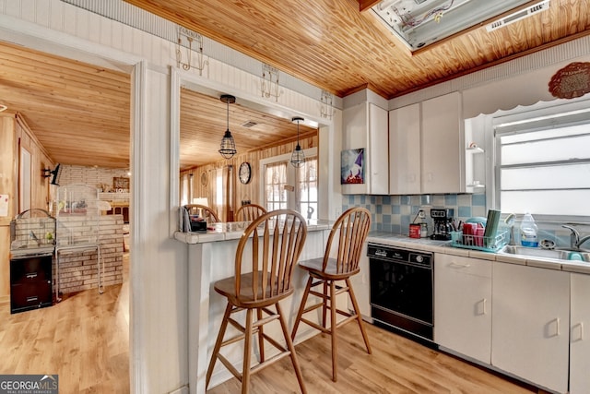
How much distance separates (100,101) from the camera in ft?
9.18

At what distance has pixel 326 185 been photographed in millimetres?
2674

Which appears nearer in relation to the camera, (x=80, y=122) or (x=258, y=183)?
(x=80, y=122)

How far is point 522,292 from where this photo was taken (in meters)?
1.66

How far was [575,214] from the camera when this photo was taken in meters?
1.98

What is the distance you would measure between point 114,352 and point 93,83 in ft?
7.84

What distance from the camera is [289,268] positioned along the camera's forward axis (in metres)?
1.50

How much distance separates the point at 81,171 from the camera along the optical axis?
7750 mm

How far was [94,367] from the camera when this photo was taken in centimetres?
185

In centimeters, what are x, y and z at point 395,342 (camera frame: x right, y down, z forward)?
(86, 125, 218)

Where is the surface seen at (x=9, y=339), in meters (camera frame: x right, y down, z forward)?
(-2.49, 1.24, 2.21)

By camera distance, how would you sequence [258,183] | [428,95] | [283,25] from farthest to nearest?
[258,183], [428,95], [283,25]

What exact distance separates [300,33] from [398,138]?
5.07 feet

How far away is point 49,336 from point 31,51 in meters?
2.37

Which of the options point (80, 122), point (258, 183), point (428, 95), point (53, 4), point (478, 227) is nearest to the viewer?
point (53, 4)

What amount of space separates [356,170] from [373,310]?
138 cm

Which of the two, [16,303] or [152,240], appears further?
[16,303]

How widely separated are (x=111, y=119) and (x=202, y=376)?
3.35 metres

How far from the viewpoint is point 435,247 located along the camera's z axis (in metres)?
2.04

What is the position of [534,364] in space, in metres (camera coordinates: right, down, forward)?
(1.52, 1.06, 1.61)

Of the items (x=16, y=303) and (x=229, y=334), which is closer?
(x=229, y=334)

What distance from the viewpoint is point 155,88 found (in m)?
1.54

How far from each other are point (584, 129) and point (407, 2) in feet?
5.68
